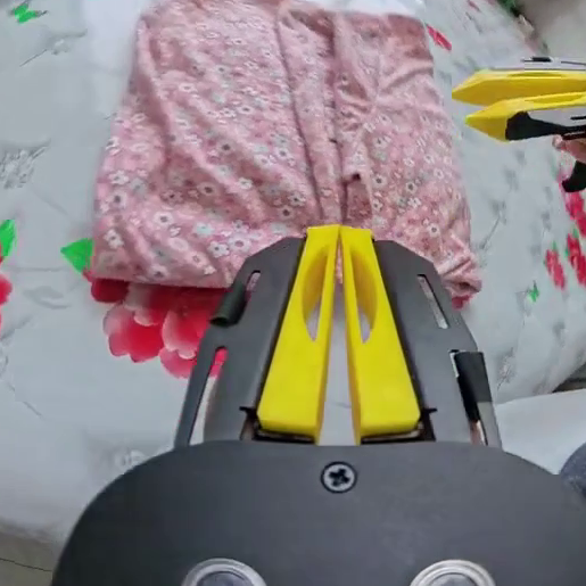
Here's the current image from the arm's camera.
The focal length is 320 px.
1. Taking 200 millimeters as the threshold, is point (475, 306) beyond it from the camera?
yes
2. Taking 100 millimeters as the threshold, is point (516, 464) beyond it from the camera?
no
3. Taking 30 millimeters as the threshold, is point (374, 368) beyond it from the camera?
yes
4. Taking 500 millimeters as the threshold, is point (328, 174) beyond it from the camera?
no
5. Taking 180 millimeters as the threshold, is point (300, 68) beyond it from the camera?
yes
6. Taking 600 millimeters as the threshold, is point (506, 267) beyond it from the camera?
no
